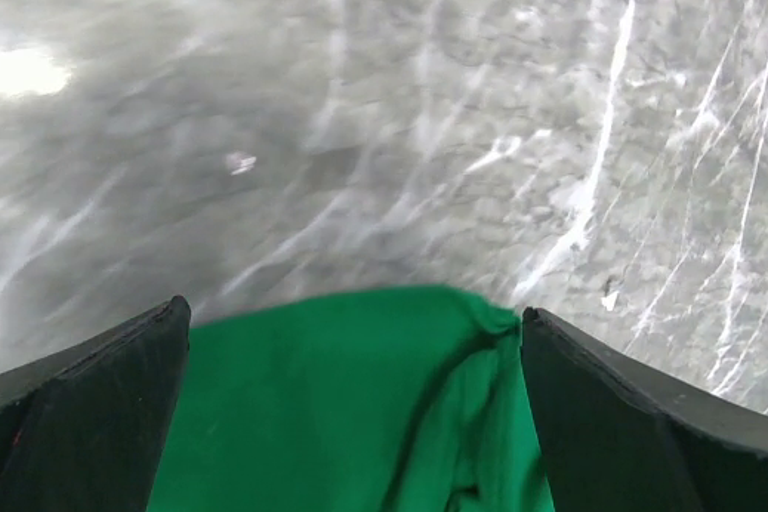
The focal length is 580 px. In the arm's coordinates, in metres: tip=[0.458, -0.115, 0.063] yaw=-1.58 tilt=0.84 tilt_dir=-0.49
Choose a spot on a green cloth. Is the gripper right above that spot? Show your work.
Green cloth: at (351, 459)
Where the gripper would land: (291, 280)
Offset right in the picture: about 0.021 m
Offset up in the picture: about -0.068 m
Picture right, in the arm's axes = (cos(yaw), sin(yaw)) = (cos(-1.58), sin(-1.58)) = (-0.009, -1.000)
Picture up, in the arm's axes = (-sin(yaw), cos(yaw)) = (1.000, -0.009)
Move = offset right * picture right + offset up * picture up = 0.021 * (-0.009, -1.000) + (-0.068) * (1.000, -0.009) = (-0.068, -0.020) m
Goal = tip + move = (0.458, -0.115) + (-0.068, -0.020) = (0.390, -0.135) m
Length of the move = sqrt((-0.068)^2 + (-0.020)^2) = 0.071 m
Lined up (within 0.02 m)? 0.071 >= 0.02, so no
